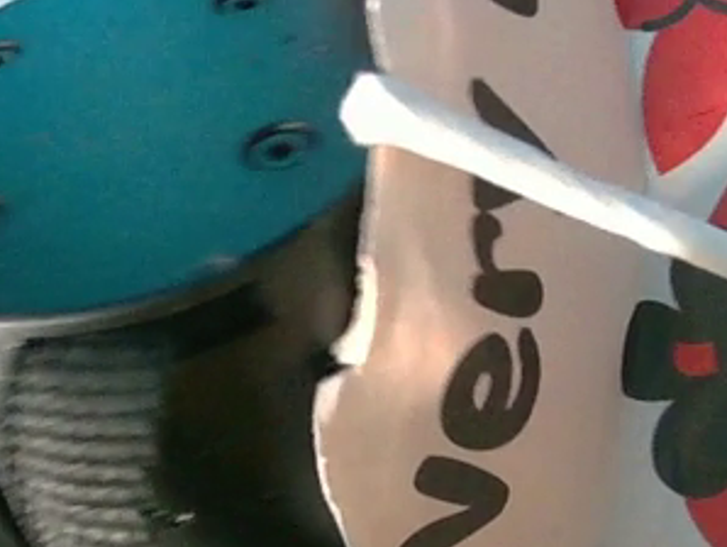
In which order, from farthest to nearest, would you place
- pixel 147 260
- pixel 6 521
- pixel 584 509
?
pixel 584 509 → pixel 6 521 → pixel 147 260

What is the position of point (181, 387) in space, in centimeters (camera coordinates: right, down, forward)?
(-1.4, 0.9, 7.4)

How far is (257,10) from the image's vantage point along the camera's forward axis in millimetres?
97

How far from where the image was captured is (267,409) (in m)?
0.08

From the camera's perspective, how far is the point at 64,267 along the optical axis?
73 millimetres

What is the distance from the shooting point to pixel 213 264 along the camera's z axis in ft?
0.23

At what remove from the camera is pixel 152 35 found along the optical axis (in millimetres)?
97

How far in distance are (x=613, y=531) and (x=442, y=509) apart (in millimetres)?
36

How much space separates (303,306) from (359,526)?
0.02 metres

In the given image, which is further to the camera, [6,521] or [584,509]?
[584,509]

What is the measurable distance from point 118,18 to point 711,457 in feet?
0.29

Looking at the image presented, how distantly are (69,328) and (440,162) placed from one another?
3.5cm

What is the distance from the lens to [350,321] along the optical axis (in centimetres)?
8.1

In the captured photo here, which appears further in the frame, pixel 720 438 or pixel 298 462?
pixel 720 438

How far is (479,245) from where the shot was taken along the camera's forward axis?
9.2 centimetres

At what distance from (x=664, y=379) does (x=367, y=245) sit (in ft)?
0.20

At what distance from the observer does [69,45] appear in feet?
0.32

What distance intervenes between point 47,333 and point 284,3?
1.76 inches

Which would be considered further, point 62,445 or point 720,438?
point 720,438

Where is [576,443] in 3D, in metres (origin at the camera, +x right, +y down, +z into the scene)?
(0.026, 0.020, 0.114)

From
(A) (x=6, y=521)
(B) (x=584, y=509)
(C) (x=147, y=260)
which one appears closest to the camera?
(C) (x=147, y=260)

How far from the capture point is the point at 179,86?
89 millimetres

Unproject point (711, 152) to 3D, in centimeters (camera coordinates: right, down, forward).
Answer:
(4.7, -1.6, 13.0)
